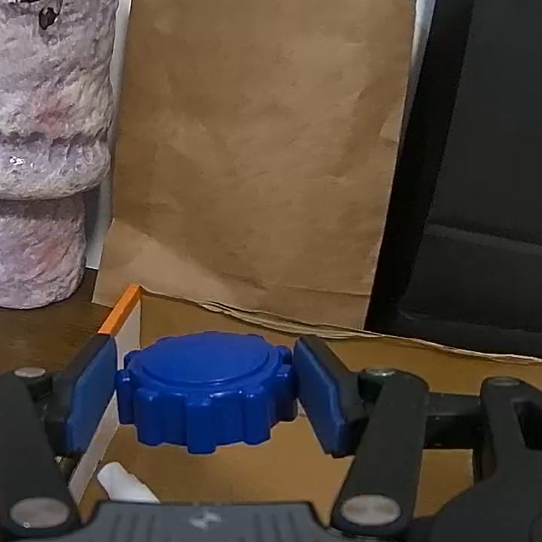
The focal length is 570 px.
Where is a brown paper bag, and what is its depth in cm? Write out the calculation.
Pixel: (263, 87)
Opposite edges: (124, 72), (402, 110)
Apparent size = sqrt((402 - 124)^2 + (110 - 72)^2) = 281 px
Real size: about 20.5 cm
Depth = focal length * real size / apparent size = 570 * 20.5 / 281 = 41.6 cm
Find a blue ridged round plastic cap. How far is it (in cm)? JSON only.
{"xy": [200, 391], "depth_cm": 12.6}
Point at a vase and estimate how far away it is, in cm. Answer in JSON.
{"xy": [27, 94], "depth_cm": 34.1}
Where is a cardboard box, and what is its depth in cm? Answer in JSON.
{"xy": [284, 470], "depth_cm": 29.7}
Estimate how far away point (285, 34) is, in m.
0.37
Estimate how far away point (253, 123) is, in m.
0.39
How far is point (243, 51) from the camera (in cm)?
38.1
